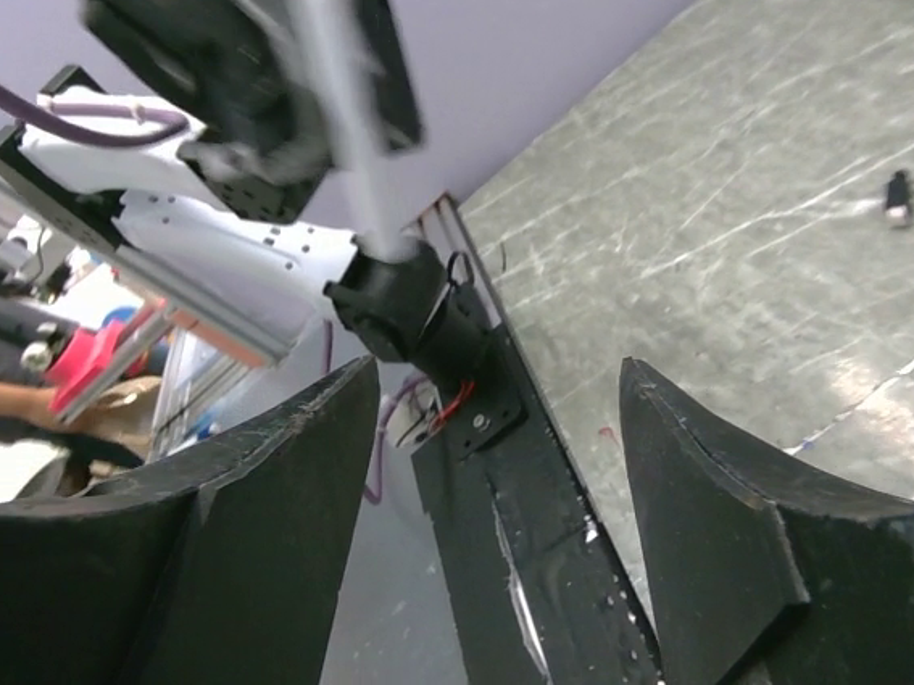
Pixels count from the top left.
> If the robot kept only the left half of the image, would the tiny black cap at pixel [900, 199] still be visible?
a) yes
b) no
b
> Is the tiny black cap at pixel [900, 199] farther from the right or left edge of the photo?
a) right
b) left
b
